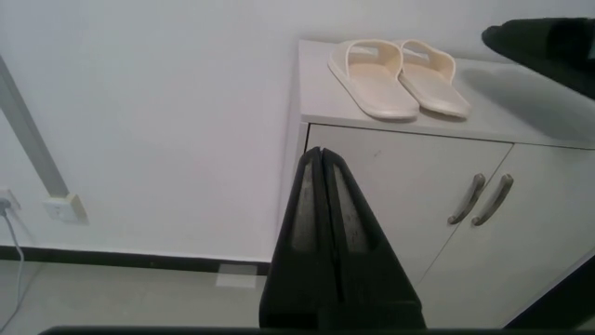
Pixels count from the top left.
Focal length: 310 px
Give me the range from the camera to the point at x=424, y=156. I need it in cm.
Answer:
About 40.6 centimetres.
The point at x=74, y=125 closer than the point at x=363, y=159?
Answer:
Nope.
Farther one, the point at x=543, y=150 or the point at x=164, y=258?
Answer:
The point at x=164, y=258.
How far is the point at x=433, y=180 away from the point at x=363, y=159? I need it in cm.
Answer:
About 11.6 centimetres.
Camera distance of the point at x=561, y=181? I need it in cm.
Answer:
About 44.7 centimetres.
